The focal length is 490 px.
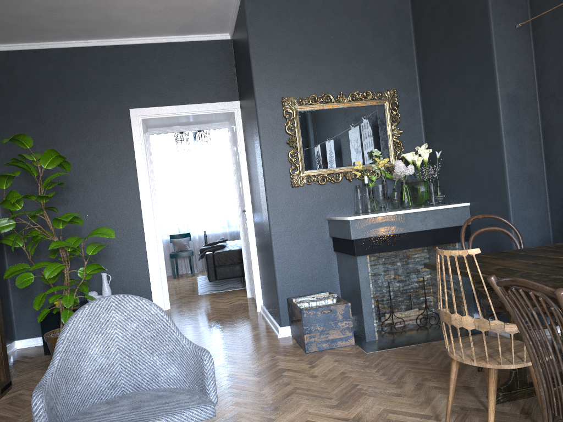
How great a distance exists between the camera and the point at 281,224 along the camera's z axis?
4.17 metres

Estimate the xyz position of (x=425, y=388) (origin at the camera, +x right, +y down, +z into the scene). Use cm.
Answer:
(81, 95, 274)

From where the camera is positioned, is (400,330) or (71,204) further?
(71,204)

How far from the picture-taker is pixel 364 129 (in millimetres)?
4278

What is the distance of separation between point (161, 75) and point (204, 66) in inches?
18.1

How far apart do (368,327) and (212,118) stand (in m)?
3.21

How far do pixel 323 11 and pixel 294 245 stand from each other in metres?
2.05

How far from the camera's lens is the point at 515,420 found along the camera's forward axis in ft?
7.42

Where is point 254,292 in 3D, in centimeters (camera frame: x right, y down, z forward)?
(-34, 93, 613)

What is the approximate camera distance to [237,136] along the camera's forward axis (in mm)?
5229

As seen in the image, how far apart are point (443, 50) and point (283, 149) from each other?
1.51 metres

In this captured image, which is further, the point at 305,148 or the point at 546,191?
the point at 305,148

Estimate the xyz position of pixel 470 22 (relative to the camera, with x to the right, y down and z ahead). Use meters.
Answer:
(1.37, -1.42, 3.53)

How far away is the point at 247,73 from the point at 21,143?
1.96 m

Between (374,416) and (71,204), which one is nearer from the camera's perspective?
(374,416)

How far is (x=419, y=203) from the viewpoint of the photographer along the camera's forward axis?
4118 millimetres

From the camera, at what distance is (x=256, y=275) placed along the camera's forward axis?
524 centimetres

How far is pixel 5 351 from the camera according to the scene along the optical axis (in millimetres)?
3552

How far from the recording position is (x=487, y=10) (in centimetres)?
333

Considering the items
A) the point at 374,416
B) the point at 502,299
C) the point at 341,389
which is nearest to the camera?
the point at 502,299

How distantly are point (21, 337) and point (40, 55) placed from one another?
2.83 metres

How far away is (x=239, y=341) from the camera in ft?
13.7

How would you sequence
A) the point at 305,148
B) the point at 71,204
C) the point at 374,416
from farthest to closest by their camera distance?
the point at 71,204 > the point at 305,148 > the point at 374,416
